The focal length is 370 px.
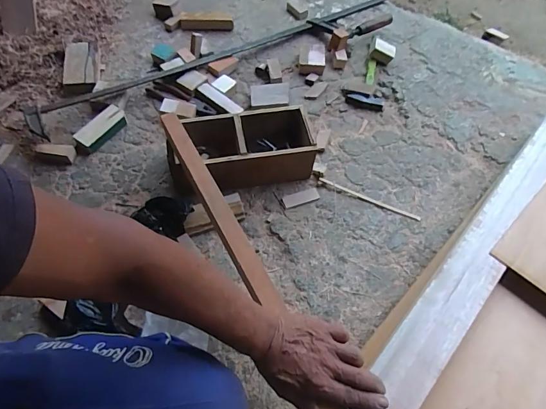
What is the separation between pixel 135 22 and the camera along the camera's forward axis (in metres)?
1.076

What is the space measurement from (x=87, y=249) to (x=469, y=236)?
60.7 centimetres

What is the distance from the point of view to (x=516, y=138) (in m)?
0.896

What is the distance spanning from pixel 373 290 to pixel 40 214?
1.943 feet

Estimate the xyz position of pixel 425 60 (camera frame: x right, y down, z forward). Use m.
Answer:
(0.401, -0.381, 1.038)

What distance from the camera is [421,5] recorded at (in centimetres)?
138.1

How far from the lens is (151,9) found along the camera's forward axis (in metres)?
1.073

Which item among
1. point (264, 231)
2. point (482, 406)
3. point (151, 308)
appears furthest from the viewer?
point (264, 231)

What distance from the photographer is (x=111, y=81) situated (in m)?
0.935

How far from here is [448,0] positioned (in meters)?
1.382

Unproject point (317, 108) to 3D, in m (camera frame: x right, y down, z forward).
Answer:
(0.108, -0.242, 0.956)

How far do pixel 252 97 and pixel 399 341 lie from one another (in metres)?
0.642

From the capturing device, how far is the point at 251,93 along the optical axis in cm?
94.6

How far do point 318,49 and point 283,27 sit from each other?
0.482 feet

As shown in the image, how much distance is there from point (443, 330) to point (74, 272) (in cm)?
51.9

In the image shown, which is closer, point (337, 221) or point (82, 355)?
point (82, 355)

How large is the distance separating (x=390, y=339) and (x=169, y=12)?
3.359 feet

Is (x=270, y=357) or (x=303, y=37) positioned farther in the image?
(x=303, y=37)

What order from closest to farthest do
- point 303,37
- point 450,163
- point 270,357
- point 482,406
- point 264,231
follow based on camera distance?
point 270,357 < point 482,406 < point 264,231 < point 450,163 < point 303,37

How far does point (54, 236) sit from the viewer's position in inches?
9.69

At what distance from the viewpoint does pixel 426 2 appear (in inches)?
54.59

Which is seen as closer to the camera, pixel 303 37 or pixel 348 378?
pixel 348 378

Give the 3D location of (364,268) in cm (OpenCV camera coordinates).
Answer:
(17.1, 12.2, 72.5)
